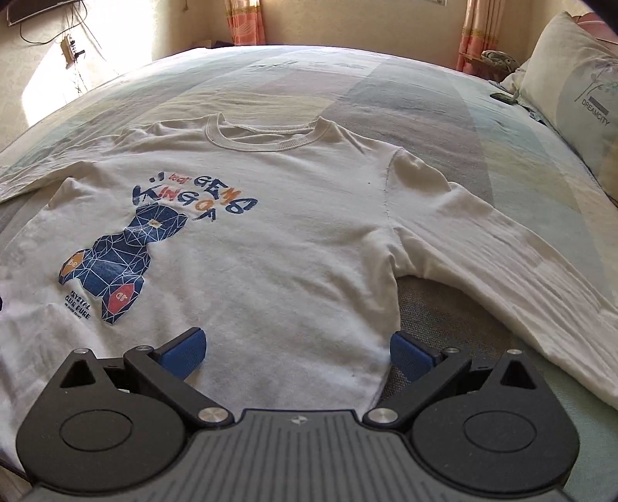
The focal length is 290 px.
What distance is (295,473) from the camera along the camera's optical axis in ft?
0.136

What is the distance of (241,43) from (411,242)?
8.348ft

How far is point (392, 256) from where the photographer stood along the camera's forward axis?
0.178m

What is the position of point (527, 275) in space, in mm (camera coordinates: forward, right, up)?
(185, 190, -7)

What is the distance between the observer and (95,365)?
6.9cm

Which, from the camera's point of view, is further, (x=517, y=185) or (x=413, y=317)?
(x=517, y=185)

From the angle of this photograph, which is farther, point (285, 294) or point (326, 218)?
point (326, 218)

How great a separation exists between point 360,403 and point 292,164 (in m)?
0.228

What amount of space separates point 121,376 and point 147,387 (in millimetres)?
19

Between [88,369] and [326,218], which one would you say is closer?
[88,369]

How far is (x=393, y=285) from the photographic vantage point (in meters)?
0.167

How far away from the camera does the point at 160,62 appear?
1050mm

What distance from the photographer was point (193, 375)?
0.142 metres

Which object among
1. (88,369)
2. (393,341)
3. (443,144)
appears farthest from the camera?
(443,144)

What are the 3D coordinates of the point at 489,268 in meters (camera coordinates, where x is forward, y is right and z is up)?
(0.188, 0.148, -0.002)

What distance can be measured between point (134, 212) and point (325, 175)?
7.36 inches

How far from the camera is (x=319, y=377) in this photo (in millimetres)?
144

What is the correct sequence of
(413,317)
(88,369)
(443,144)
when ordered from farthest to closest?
1. (443,144)
2. (413,317)
3. (88,369)

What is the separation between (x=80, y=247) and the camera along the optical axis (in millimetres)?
212

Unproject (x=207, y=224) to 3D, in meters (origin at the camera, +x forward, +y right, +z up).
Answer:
(0.222, -0.074, 0.034)

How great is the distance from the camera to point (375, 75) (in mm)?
595

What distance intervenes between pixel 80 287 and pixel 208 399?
192 millimetres

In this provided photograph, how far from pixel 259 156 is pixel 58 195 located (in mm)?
271
